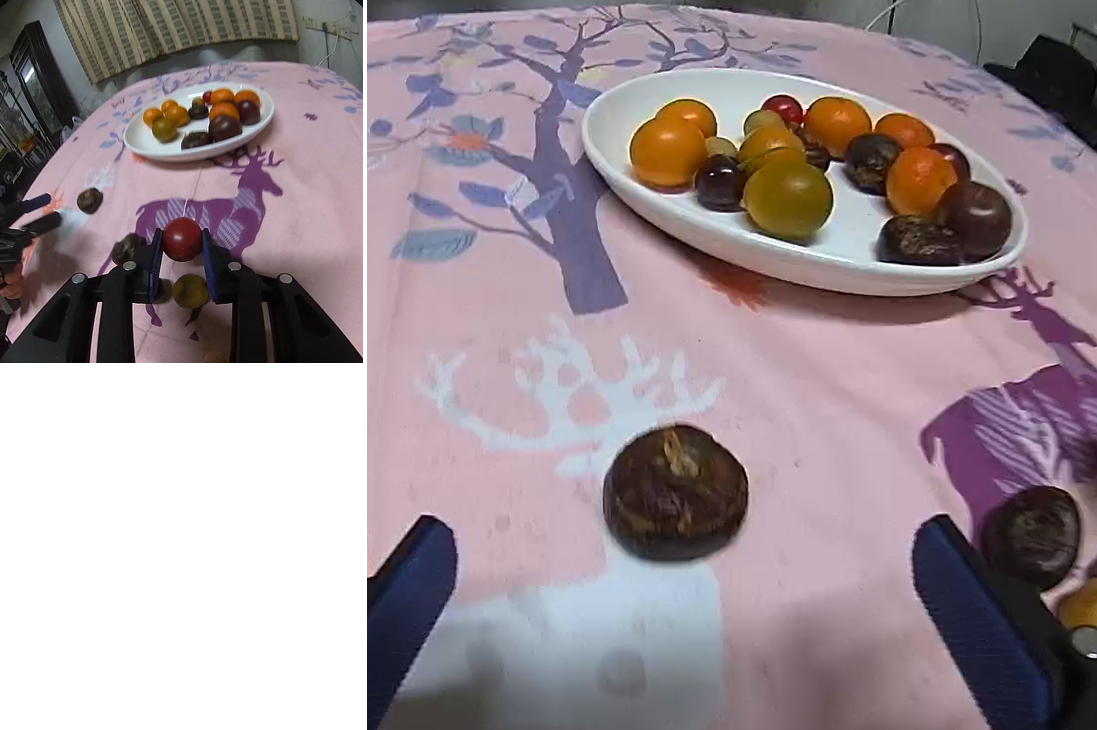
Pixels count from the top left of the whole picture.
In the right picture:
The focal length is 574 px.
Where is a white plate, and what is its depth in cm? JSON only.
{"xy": [680, 223], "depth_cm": 22.5}
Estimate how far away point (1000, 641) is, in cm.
7.1
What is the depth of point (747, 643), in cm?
14.3
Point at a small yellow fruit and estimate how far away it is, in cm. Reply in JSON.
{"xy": [1093, 606], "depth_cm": 13.5}
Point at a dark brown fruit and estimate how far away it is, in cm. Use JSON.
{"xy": [677, 505], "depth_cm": 15.0}
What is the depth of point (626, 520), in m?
0.150
